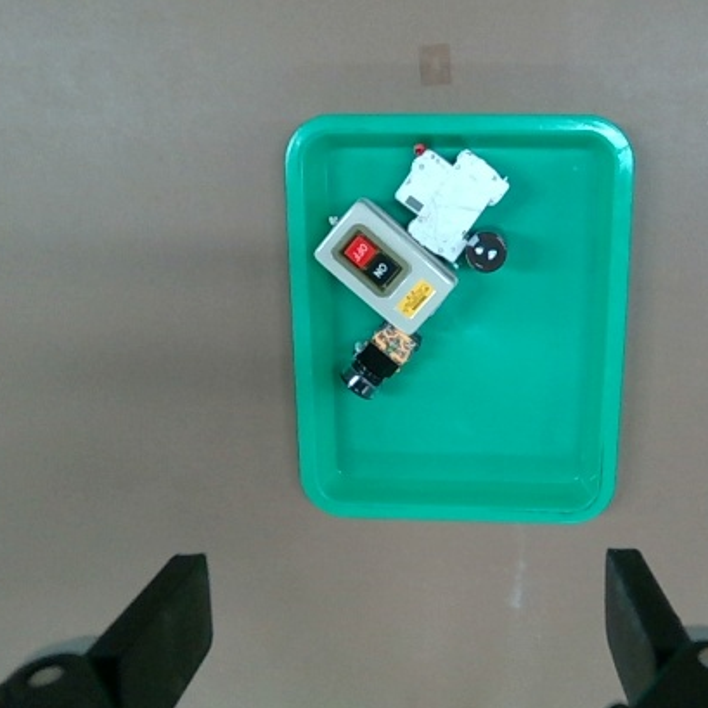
Which way should I jog the tool to line it up with the grey switch box located at (385, 265), left or right? Answer: Left
Along the tool's pointing axis, how far past the tip is the grey switch box located at (385, 265)? Answer: 34.1 cm
tcp to the green tray located at (466, 457) along the approach axis, how far Answer: 41.3 cm
The gripper must shift which way to line up with the green tray located at (466, 457), left or right? Answer: Right
How far ahead of the fingertips is the yellow sticker located at (412, 296), measured along the gripper's pointing direction? Answer: 34.4 cm
